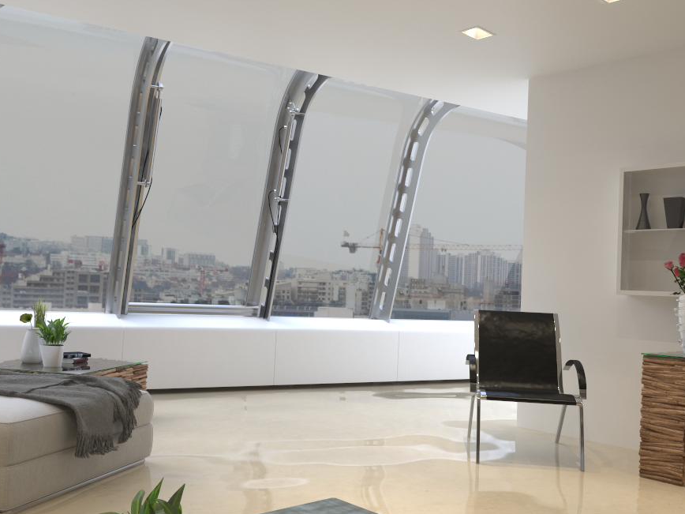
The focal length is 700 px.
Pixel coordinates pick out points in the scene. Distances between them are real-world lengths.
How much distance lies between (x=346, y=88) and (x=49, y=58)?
2.81 m

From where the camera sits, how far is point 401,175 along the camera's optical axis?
8.03 meters

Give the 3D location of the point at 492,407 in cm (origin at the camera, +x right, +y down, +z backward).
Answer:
(143, 144, -668)

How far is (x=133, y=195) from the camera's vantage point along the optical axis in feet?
20.8

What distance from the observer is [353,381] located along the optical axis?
7640 mm

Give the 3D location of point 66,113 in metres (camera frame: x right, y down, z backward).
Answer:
(-2.44, -1.27, -6.20)

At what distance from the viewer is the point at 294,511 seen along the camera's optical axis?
327cm

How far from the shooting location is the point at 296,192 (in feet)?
24.5

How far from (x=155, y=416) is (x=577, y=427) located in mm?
3286

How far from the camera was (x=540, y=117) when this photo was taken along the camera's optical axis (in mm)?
5800

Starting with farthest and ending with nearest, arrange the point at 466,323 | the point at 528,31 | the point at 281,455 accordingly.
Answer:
the point at 466,323 → the point at 528,31 → the point at 281,455

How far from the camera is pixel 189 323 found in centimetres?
684

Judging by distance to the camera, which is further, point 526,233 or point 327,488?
point 526,233

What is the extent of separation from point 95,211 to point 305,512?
4235 mm

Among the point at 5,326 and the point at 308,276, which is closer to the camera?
the point at 5,326

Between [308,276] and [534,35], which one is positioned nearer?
[534,35]

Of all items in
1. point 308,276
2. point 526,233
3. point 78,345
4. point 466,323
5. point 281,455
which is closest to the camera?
point 281,455

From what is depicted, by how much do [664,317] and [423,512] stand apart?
2.61m

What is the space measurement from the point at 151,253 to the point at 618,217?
4.30 meters

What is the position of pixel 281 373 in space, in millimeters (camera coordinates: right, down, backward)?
(-631, 1197, -7206)

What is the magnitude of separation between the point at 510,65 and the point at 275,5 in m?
2.03

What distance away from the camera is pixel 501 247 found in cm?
909

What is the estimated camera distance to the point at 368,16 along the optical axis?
4.73 meters
